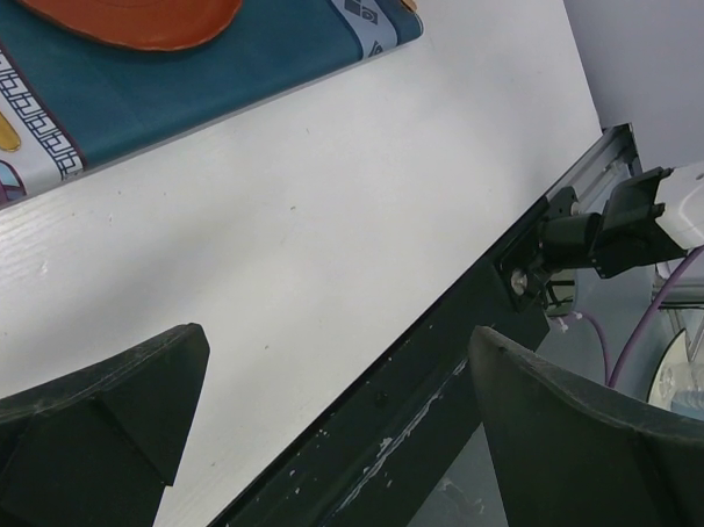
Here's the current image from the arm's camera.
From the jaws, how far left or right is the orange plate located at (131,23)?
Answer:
Around 5.1 in to the left.
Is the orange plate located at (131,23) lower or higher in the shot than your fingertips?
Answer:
The orange plate located at (131,23) is higher in the shot.
